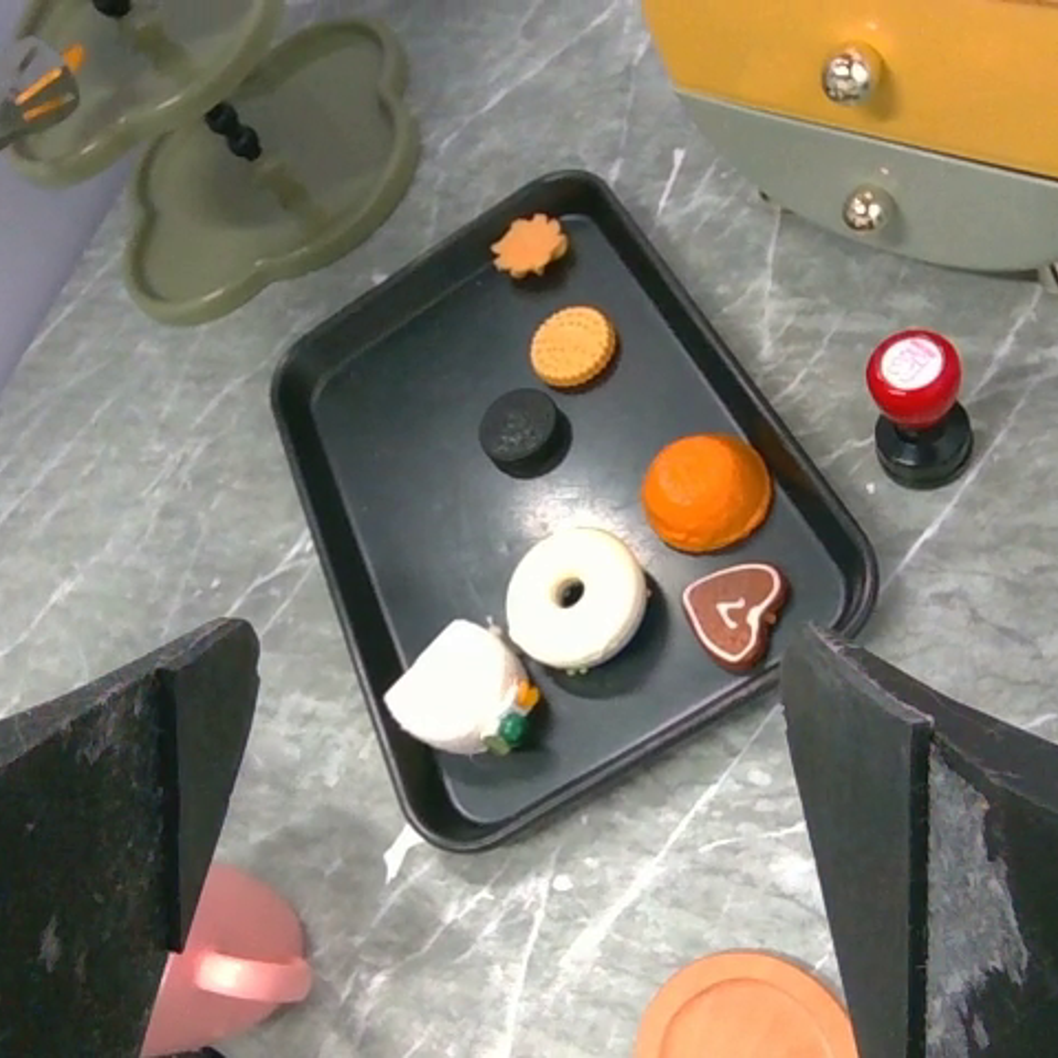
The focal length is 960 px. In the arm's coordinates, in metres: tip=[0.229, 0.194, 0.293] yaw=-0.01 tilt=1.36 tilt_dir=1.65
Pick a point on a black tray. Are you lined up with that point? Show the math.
Black tray: at (428, 523)
Where the gripper would land if lowered vertically: (811, 873)
Offset right in the image ≈ -0.186 m
Offset up in the image ≈ 0.192 m
Image right, in the arm's axes = (cos(yaw), sin(yaw)) = (cos(-0.01), sin(-0.01)) = (1.000, -0.010)
Image up, in the arm's axes = (-sin(yaw), cos(yaw)) = (0.010, 1.000)
Move = offset right * image right + offset up * image up = -0.186 * (1.000, -0.010) + 0.192 * (0.010, 1.000) = (-0.184, 0.194) m
Goal = tip + move = (0.229, 0.194) + (-0.184, 0.194) = (0.045, 0.388) m
Distance to move = sqrt((-0.184)^2 + 0.194^2) = 0.267 m
Lined up (within 0.02 m)? 0.267 >= 0.02, so no
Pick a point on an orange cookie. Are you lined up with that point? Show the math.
Orange cookie: at (571, 347)
Where the gripper would land if lowered vertically: (811, 873)
Offset right in the image ≈ -0.095 m
Offset up in the image ≈ 0.276 m
Image right, in the arm's axes = (cos(yaw), sin(yaw)) = (cos(-0.01), sin(-0.01)) = (1.000, -0.010)
Image up, in the arm's axes = (-sin(yaw), cos(yaw)) = (0.010, 1.000)
Move = offset right * image right + offset up * image up = -0.095 * (1.000, -0.010) + 0.276 * (0.010, 1.000) = (-0.092, 0.277) m
Goal = tip + move = (0.229, 0.194) + (-0.092, 0.277) = (0.137, 0.471) m
Distance to move = sqrt((-0.092)^2 + 0.277^2) = 0.292 m
Lined up (within 0.02 m)? 0.292 >= 0.02, so no
